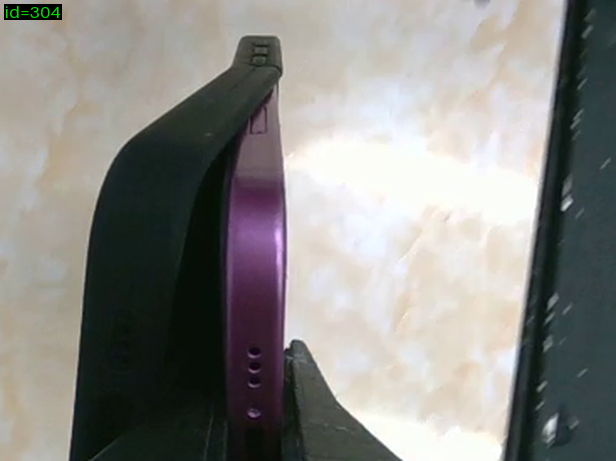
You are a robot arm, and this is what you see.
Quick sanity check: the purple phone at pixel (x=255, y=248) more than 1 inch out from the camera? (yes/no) yes
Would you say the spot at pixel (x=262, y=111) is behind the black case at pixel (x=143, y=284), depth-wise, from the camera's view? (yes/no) yes
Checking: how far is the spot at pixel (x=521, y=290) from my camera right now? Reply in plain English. Relative to the camera, the spot at pixel (x=521, y=290) sits at a depth of 15.6 inches.
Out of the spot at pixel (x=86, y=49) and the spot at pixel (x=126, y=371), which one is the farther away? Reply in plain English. Comparing the spot at pixel (x=126, y=371) and the spot at pixel (x=86, y=49), the more distant object is the spot at pixel (x=86, y=49).
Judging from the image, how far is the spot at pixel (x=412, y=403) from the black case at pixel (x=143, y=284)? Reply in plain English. The direct distance between the spot at pixel (x=412, y=403) and the black case at pixel (x=143, y=284) works out to 12.0 inches.
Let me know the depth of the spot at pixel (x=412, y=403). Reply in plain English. The spot at pixel (x=412, y=403) lies at roughly 14.8 inches from the camera.
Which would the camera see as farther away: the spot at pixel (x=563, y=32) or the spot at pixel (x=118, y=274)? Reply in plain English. In terms of distance to the camera, between the spot at pixel (x=563, y=32) and the spot at pixel (x=118, y=274) the larger belongs to the spot at pixel (x=563, y=32).
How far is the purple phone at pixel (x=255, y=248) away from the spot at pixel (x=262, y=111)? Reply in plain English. The vector from the purple phone at pixel (x=255, y=248) to the spot at pixel (x=262, y=111) has a length of 1.9 inches.
